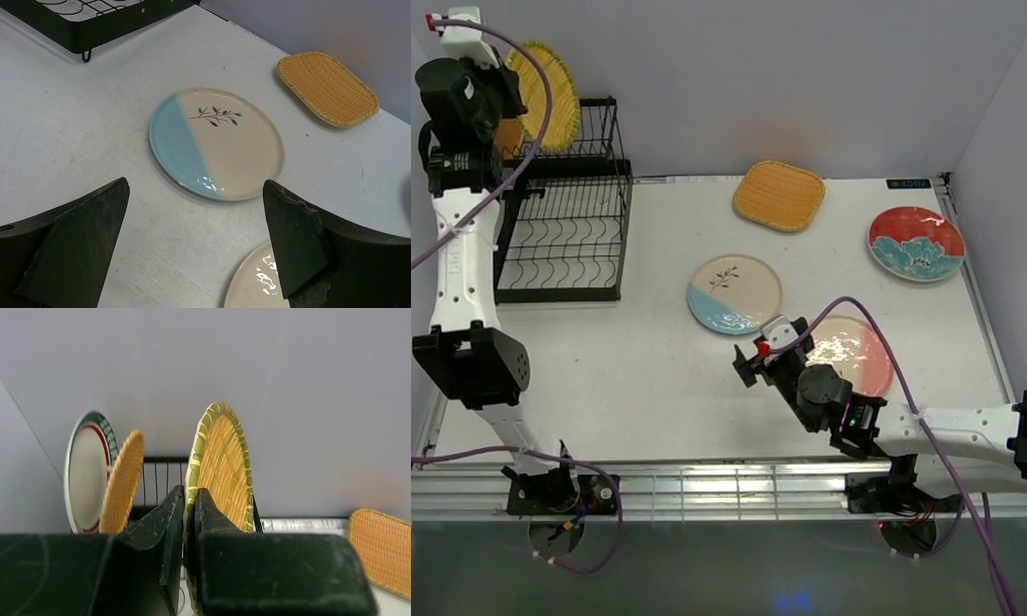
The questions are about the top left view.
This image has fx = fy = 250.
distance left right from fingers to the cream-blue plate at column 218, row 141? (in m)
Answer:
Right: 0.024 m
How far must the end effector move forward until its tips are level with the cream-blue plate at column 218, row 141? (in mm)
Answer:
175 mm
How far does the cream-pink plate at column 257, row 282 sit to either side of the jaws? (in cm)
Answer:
Right: 6.3 cm
